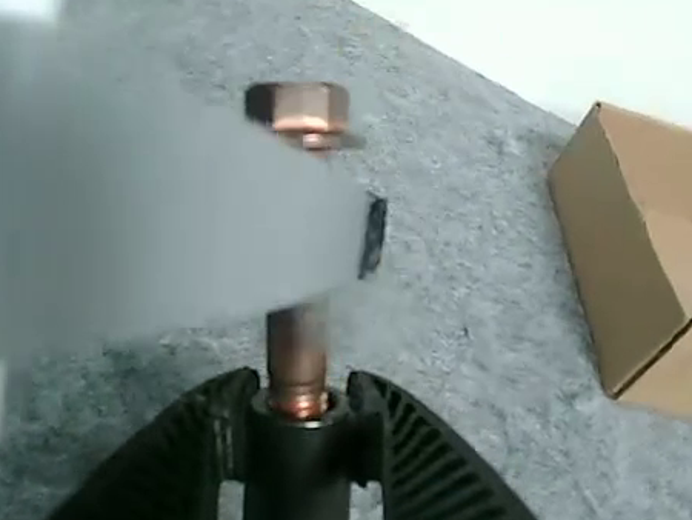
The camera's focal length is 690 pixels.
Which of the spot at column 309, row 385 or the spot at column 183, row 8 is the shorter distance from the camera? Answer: spot at column 309, row 385
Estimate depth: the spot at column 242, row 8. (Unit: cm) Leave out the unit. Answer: 39
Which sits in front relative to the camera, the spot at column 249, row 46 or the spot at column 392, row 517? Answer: spot at column 392, row 517
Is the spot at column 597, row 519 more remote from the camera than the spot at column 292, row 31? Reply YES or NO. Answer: NO
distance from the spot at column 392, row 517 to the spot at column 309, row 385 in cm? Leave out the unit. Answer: 3
